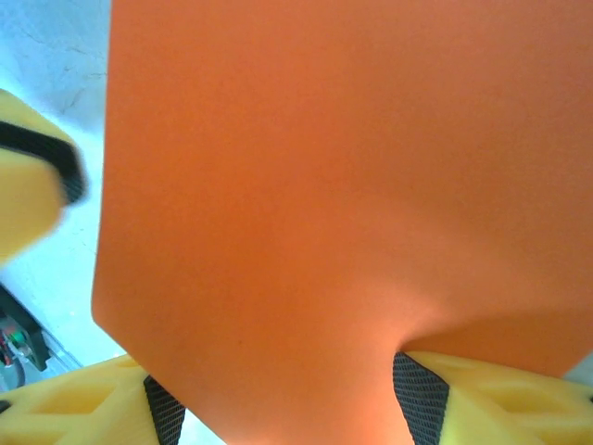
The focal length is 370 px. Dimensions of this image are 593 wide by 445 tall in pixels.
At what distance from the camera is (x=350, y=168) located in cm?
7.1

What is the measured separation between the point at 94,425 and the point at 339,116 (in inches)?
2.62

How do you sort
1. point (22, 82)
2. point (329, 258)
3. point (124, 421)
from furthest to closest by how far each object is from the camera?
point (22, 82) → point (329, 258) → point (124, 421)

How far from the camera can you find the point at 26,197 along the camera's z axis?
75 millimetres

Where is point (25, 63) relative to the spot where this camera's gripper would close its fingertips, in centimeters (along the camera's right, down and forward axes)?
(-9.0, -8.8, 2.7)

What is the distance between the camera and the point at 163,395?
7.9 centimetres

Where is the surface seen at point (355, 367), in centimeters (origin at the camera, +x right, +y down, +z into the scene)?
(1.6, 3.7, 9.3)

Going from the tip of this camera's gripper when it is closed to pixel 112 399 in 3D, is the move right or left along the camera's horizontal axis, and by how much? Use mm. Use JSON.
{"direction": "left", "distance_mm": 34}

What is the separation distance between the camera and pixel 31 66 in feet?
0.389

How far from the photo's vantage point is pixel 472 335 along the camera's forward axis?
74mm

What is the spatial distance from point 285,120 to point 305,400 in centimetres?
7.6

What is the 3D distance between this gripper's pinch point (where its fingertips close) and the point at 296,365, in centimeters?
0.8

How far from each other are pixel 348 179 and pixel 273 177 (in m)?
0.017

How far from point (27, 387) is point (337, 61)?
3.29 inches

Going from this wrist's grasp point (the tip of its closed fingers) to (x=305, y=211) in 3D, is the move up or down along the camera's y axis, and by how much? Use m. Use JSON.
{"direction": "up", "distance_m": 0.038}

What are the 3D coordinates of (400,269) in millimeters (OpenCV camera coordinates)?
(22, 9, 75)

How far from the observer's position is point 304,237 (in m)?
0.083

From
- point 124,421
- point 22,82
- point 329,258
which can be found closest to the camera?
point 124,421

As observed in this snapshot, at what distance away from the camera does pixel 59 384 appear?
0.070 m

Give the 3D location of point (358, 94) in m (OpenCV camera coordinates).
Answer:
(0.011, -0.023, 0.063)

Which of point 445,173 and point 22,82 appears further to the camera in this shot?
point 22,82

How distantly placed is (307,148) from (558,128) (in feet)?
0.135

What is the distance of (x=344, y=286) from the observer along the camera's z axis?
84 mm

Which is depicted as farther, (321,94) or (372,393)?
(372,393)

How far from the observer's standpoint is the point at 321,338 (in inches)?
3.68

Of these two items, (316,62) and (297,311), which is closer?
(316,62)
